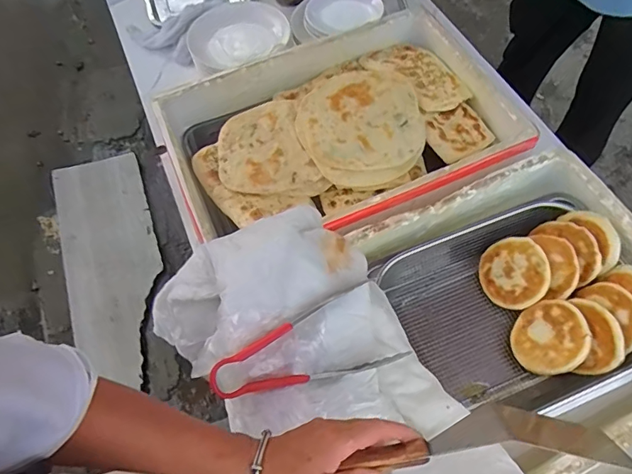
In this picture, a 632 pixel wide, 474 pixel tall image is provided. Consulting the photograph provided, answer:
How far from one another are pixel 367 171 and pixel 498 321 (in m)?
0.322

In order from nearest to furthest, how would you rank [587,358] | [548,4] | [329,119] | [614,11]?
[587,358]
[329,119]
[614,11]
[548,4]

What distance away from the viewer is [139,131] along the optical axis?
188.0cm

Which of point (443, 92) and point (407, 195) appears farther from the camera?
point (443, 92)

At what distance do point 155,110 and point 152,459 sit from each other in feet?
2.238

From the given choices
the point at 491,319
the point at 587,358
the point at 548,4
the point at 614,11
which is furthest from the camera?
the point at 548,4

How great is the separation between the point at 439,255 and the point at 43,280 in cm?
130.4

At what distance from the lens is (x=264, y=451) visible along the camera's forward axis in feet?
1.370

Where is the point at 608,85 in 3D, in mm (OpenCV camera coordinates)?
(744, -386, 1199)

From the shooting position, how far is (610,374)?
64.4 cm

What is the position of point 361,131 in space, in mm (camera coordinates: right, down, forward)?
(81, -186, 836)

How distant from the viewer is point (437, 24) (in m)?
0.937

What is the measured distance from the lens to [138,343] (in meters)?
1.505

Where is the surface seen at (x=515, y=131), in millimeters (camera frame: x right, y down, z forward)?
(338, -179, 801)

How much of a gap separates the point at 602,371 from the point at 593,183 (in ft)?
0.939

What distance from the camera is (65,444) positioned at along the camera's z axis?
13.71 inches

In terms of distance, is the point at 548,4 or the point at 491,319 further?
the point at 548,4

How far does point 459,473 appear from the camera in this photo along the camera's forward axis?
0.496 meters

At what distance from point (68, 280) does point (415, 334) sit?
4.266 feet

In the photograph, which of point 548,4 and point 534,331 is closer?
point 534,331

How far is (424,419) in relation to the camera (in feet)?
1.870

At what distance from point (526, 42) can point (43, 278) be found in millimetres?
1565

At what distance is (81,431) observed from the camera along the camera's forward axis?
1.164ft
